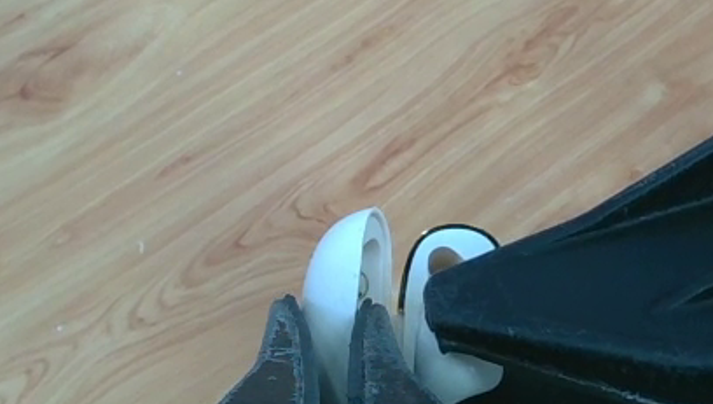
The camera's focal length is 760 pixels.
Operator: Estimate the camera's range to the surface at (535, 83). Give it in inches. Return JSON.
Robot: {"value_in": 20.0}
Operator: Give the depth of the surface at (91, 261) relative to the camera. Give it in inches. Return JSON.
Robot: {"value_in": 17.4}
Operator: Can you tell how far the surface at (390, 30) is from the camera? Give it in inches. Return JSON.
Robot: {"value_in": 20.6}
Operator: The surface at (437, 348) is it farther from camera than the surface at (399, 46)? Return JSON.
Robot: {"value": false}
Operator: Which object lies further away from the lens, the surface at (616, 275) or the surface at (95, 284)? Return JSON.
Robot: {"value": "surface at (95, 284)"}
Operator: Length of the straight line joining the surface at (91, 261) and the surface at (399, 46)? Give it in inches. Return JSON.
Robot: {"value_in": 9.6}
